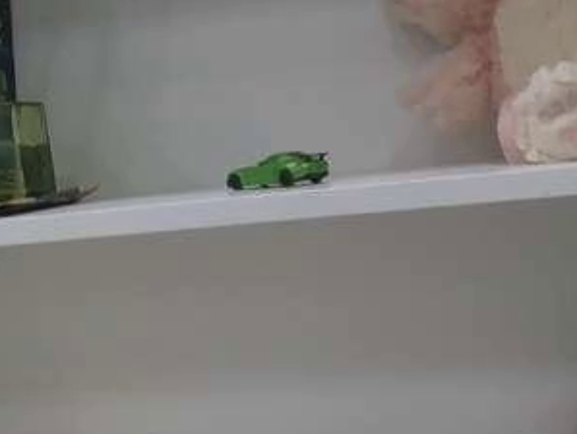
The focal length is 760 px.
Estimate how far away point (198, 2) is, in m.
0.702
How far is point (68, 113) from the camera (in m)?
0.741
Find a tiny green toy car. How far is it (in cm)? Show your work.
Position in the image: (283, 169)
Edges: (232, 171), (327, 167)
Span in pixels = √((327 − 232)² + (171 − 167)²) = 95 px
True span ≈ 7.4 cm
Distance = focal length × true span / span in pixels = 760 × 7.4 / 95 = 59.2 cm
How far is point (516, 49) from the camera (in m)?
0.579
